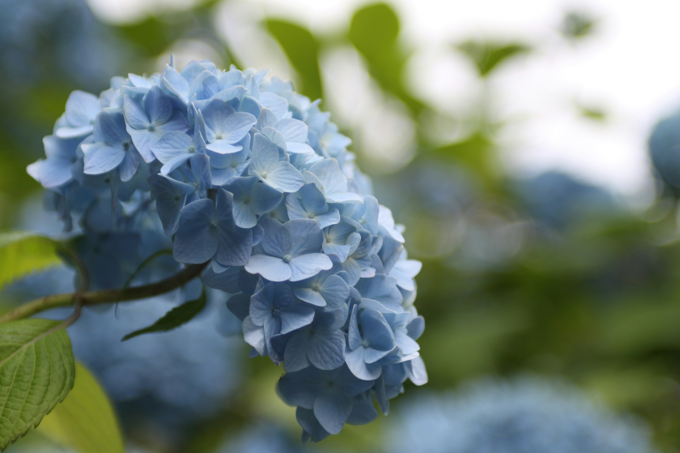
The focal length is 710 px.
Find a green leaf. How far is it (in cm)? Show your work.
Location: (173, 317)
Opposite edges: (122, 341), (204, 301)
Apparent span = sqrt((204 - 122)^2 + (341 - 301)^2) = 91 px
Physical span ≈ 3.5 cm
Distance from the camera = focal length * physical span / apparent span = 710 * 3.5 / 91 = 27.3 cm
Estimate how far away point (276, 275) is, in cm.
23.9
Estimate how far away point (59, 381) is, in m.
0.249
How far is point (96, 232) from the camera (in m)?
0.304
